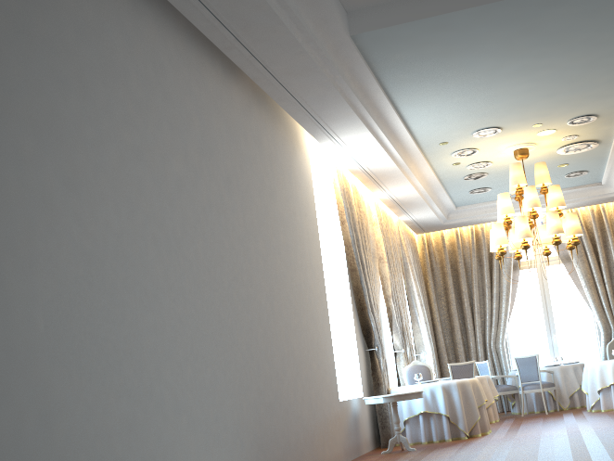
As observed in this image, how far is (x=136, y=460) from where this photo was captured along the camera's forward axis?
17.2 ft

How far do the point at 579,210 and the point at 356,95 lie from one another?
9647 mm

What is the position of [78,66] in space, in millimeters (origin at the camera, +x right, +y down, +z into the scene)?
(-1477, -1057, 5431)

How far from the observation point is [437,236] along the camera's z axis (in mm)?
18224

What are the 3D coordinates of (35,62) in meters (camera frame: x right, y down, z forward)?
(-1.60, -0.98, 4.95)

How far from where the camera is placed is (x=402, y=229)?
655 inches

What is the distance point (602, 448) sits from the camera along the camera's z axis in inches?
324

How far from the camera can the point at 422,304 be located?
1644cm

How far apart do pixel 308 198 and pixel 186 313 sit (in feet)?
14.3

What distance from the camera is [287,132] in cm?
1005

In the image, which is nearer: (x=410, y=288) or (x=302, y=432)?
(x=302, y=432)

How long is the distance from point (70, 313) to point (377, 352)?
7.89 metres

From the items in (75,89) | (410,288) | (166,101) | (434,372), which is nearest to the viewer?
(75,89)

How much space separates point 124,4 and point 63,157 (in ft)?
5.72

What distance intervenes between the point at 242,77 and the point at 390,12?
1.69 metres

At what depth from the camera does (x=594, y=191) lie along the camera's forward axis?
16513 millimetres

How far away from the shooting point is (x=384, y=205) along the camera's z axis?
602 inches

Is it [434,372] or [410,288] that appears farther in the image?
[410,288]

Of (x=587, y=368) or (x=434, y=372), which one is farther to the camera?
(x=434, y=372)

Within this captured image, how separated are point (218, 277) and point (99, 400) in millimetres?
2306

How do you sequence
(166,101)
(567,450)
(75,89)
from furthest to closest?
(567,450), (166,101), (75,89)

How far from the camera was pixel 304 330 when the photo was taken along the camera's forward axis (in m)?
9.34

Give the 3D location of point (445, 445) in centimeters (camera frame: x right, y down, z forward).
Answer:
(186, 288, 1082)
